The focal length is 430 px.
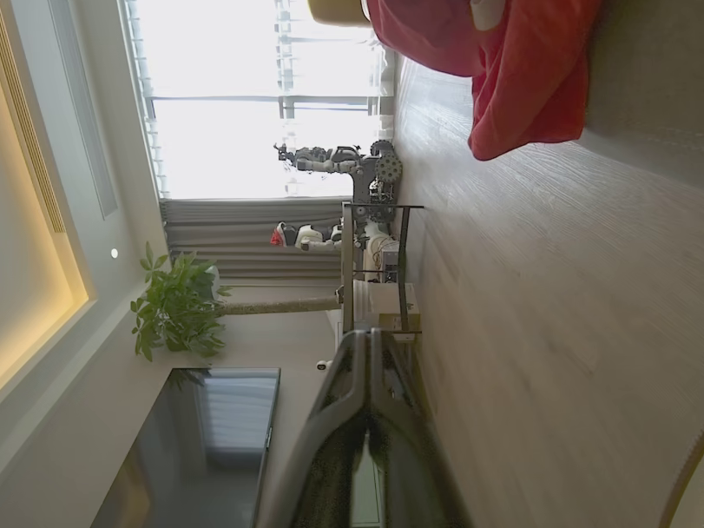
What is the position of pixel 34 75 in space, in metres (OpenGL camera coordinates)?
(-2.218, 1.311, -3.076)

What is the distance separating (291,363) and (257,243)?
1.407 metres

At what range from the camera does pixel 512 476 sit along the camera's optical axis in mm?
1275

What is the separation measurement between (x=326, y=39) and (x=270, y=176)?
4.272ft

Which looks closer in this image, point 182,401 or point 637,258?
point 637,258

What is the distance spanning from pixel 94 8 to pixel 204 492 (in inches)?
144.37

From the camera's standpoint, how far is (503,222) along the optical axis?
1.320m

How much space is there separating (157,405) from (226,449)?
67.0 centimetres

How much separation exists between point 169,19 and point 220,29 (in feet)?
1.351

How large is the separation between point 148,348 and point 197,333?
0.390m

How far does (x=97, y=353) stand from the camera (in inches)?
136.38

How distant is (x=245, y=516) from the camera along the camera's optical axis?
2.079 meters

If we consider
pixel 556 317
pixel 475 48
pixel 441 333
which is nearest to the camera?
pixel 475 48

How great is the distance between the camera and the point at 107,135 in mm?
3864

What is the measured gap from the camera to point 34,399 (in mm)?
2852

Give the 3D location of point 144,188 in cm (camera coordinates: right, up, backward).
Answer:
(-191.1, 68.4, -406.9)

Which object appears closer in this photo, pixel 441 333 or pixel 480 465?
pixel 480 465

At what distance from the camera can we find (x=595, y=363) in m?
0.835

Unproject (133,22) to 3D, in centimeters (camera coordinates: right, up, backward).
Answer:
(-179.8, 198.6, -363.2)

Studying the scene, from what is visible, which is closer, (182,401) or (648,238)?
(648,238)

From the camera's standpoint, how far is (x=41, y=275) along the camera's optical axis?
10.537 ft

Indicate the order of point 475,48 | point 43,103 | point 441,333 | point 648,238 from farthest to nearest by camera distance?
point 43,103 → point 441,333 → point 648,238 → point 475,48

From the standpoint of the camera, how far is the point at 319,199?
4.040 m
